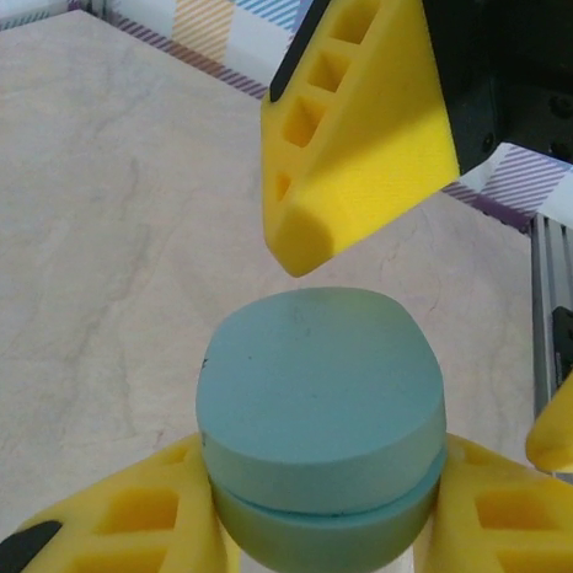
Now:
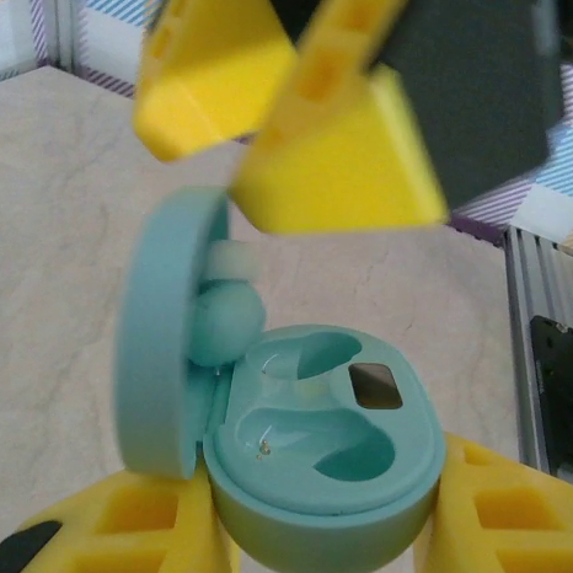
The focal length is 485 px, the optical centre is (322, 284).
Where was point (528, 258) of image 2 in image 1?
[553, 248]
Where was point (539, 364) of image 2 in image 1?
[559, 355]
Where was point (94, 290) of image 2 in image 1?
[123, 246]
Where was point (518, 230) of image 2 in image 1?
[545, 219]
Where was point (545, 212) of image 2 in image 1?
out of view
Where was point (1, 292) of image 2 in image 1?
[32, 241]
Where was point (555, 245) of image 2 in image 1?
out of view
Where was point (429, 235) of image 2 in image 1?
[456, 216]
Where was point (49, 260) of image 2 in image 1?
[79, 212]
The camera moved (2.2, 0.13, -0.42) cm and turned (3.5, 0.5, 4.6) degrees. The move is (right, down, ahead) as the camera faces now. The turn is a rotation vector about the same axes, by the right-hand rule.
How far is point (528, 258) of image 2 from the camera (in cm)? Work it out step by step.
In image 1: (553, 248)
Lens distortion: small
Without the rotation = (553, 248) rotated by (-3.5, -0.5, -4.6) degrees = (545, 260)
Disparity in x = 545 − 528 = 17 px
Pixels from centre = 545 − 322 = 223 px
Depth = (focal length × move right − pixels from centre × move ahead) ÷ disparity = (485 × 2.2 − 223 × (-0.42)) ÷ 17 = (1067 − (-93.66)) ÷ 17 = 1160.66 ÷ 17 = 68.3 cm
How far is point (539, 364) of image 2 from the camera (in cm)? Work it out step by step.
In image 1: (559, 355)
Lens distortion: small
Without the rotation = (559, 355) rotated by (-3.5, -0.5, -4.6) degrees = (562, 366)
Disparity in x = 562 − 539 = 23 px
Pixels from centre = 562 − 322 = 240 px
Depth = (focal length × move right − pixels from centre × move ahead) ÷ disparity = (485 × 2.2 − 240 × (-0.42)) ÷ 23 = (1067 − (-100.8)) ÷ 23 = 1167.8 ÷ 23 = 50.8 cm
